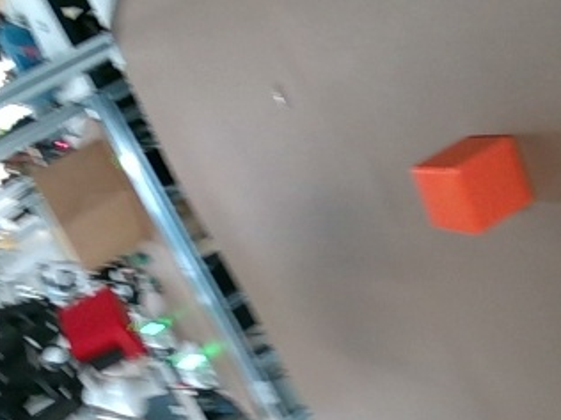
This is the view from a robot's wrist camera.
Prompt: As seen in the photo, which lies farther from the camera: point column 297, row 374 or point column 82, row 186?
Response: point column 82, row 186

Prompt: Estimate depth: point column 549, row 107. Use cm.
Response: 42.7 centimeters

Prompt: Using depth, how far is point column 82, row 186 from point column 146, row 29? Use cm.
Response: 121.9 centimeters

